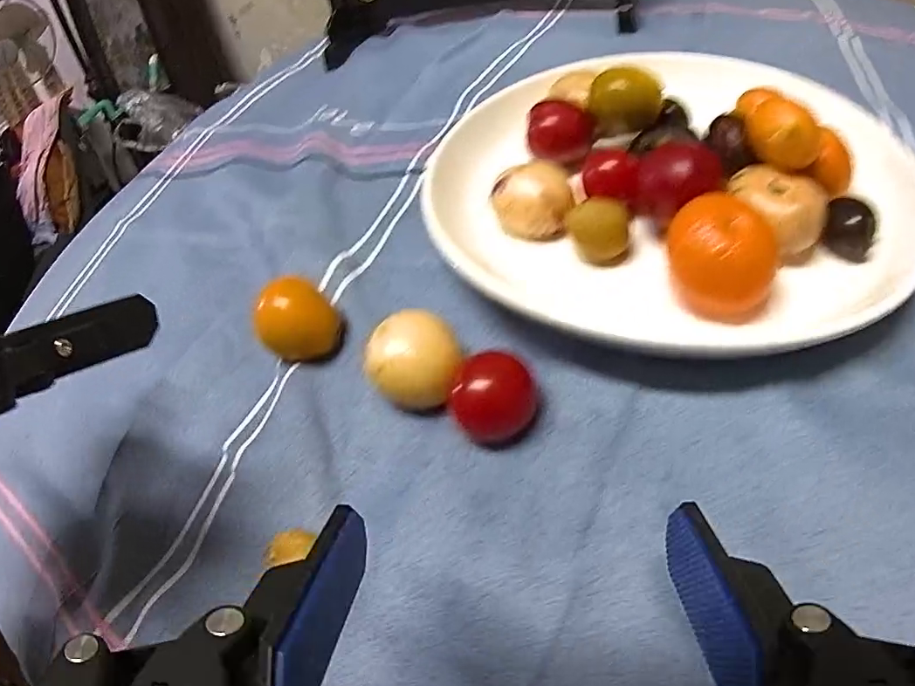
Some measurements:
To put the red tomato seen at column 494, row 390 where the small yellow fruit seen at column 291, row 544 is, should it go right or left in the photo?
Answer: Left.
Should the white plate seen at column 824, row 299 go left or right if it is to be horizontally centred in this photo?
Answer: Left.
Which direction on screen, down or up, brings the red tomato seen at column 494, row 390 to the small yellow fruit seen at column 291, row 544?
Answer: Down.
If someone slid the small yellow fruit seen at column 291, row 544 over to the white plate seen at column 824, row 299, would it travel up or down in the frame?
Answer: Up.
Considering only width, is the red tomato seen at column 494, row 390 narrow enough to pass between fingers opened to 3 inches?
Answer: Yes.
